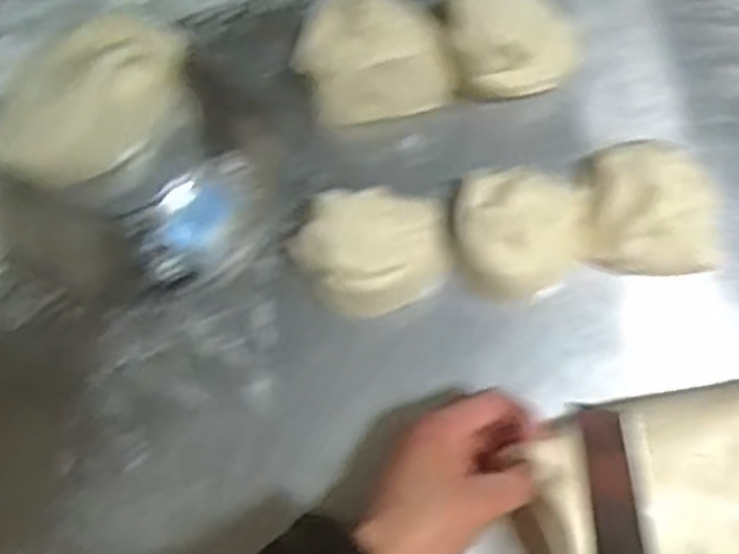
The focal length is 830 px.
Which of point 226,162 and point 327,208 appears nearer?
point 327,208

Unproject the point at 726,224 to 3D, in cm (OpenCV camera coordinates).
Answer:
(26.3, -3.9, 58.4)

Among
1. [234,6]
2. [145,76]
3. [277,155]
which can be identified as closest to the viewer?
[145,76]

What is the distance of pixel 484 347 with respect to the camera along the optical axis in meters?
0.55

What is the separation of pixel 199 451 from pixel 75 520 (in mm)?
86

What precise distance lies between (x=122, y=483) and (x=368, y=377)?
0.551 feet

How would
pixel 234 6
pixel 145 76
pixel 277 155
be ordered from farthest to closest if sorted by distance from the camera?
pixel 234 6 > pixel 277 155 > pixel 145 76

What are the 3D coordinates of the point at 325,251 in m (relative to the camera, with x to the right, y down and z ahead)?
(-0.026, -0.016, 0.534)

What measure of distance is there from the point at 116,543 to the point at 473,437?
239 millimetres

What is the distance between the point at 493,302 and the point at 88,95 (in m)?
0.28

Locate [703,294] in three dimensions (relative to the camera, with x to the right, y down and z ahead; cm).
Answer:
(24.2, 1.3, 57.8)

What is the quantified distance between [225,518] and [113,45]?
0.970ft

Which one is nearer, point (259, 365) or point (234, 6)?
point (259, 365)

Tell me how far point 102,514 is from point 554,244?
13.25 inches

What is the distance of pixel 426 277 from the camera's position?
551mm

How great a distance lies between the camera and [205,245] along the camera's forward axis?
1.918 ft

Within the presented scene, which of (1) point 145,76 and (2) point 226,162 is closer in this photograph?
(1) point 145,76

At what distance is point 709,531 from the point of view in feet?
1.50

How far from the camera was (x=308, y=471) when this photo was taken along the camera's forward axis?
1.818 ft

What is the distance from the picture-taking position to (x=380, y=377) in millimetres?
557

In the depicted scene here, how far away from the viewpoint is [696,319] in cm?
57.6

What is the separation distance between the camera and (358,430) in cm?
55.8

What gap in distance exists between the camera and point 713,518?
1.500 feet
